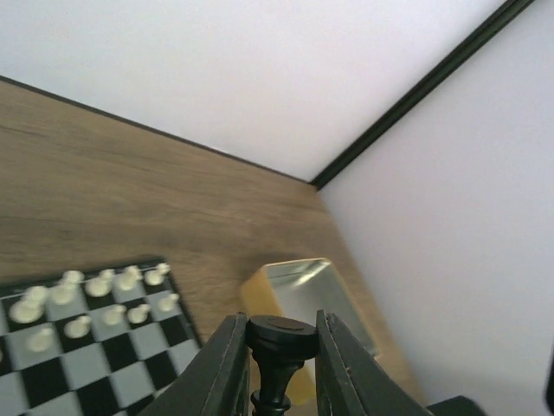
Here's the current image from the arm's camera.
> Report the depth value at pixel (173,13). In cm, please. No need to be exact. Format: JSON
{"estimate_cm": 49}
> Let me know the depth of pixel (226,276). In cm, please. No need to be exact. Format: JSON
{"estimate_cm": 50}
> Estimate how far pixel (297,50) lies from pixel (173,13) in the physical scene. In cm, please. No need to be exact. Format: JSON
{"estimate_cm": 23}
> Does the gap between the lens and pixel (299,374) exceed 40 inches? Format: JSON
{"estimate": false}
